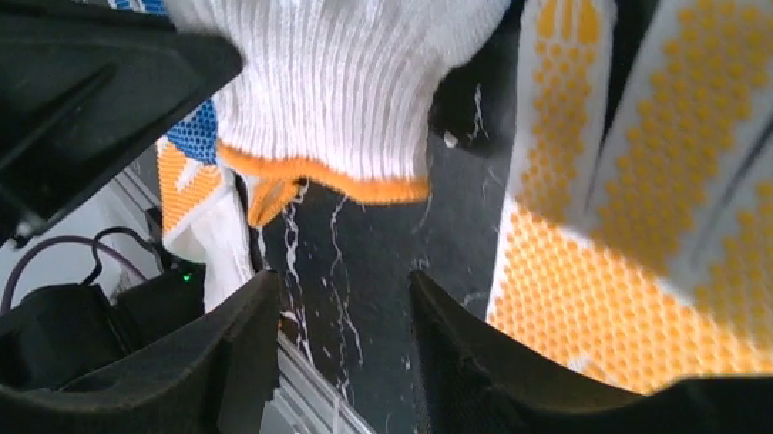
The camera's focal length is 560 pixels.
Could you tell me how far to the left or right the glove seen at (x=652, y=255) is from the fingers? Taken left-right from the claw, the glove seen at (x=652, y=255) is located 7.3 cm to the right.
